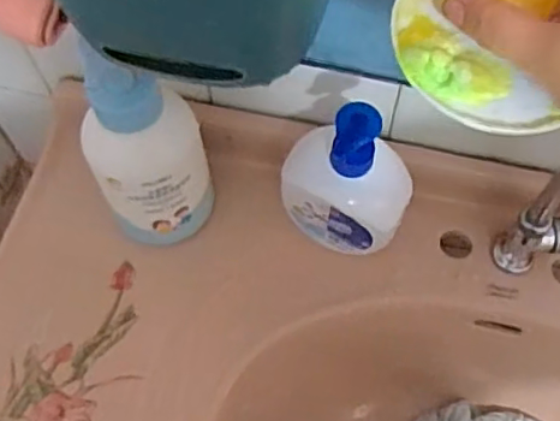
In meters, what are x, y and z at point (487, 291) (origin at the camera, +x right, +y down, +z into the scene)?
(0.169, 0.066, 0.558)

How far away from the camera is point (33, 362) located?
0.548m

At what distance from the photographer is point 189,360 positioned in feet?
1.812

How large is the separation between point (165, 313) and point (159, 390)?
0.059 m

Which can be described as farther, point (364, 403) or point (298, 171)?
point (364, 403)

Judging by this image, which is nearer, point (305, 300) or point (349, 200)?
point (349, 200)

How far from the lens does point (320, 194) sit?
0.507 meters

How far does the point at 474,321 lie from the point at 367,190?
0.151m

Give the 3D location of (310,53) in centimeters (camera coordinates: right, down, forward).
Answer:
(1.4, -7.1, 31.2)

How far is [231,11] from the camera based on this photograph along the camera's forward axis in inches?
10.60

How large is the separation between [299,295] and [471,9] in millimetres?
322

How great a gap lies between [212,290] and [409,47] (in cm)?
31.9

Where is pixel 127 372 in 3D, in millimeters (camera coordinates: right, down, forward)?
(-112, 121, 544)

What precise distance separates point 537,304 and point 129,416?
32.6 centimetres

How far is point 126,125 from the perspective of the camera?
0.471m

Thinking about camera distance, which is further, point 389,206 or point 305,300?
point 305,300

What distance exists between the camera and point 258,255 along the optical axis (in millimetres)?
582

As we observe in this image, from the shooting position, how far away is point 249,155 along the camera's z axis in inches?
23.54

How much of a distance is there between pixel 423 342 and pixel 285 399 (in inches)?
4.82

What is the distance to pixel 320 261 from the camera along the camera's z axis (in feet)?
1.890

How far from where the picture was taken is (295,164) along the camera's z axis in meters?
0.521
